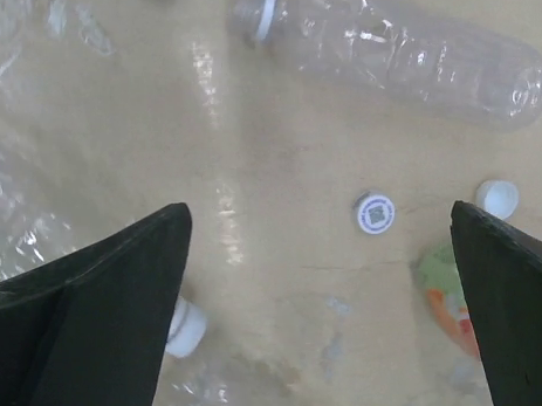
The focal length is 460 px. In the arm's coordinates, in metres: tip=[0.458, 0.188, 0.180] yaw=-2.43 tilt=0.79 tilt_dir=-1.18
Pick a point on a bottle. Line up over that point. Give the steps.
Bottle: pixel (352, 36)
Where the gripper would land: (246, 153)
Offset right in the image ~ 0.074 m
Offset up in the image ~ 0.078 m
Image right, in the arm's axes = (cos(yaw), sin(yaw)) = (cos(-2.43), sin(-2.43)) = (-0.757, -0.653)
Image up, in the arm's axes = (-sin(yaw), cos(yaw)) = (0.653, -0.757)
Move = offset right * image right + offset up * image up = 0.074 * (-0.757, -0.653) + 0.078 * (0.653, -0.757) = (-0.005, -0.107) m
New position = tip + move = (0.458, 0.188) + (-0.005, -0.107) = (0.453, 0.081) m
Distance to move = sqrt((-0.005)**2 + (-0.107)**2) = 0.107 m
Lined up before the move (within 0.02 m)? 0.107 >= 0.02, so no
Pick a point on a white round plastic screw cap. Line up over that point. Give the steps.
White round plastic screw cap: pixel (374, 208)
Where the gripper would land: (246, 153)
Offset right in the image ~ 0.089 m
Offset up in the image ~ -0.042 m
Image right, in the arm's axes = (cos(yaw), sin(yaw)) = (cos(-2.43), sin(-2.43)) = (-0.757, -0.653)
Image up, in the arm's axes = (-sin(yaw), cos(yaw)) = (0.653, -0.757)
Move = offset right * image right + offset up * image up = 0.089 * (-0.757, -0.653) + (-0.042) * (0.653, -0.757) = (-0.095, -0.026) m
New position = tip + move = (0.458, 0.188) + (-0.095, -0.026) = (0.363, 0.162) m
Distance to move = sqrt((-0.095)**2 + (-0.026)**2) = 0.098 m
Lined up before the move (within 0.02 m)? 0.098 >= 0.02, so no
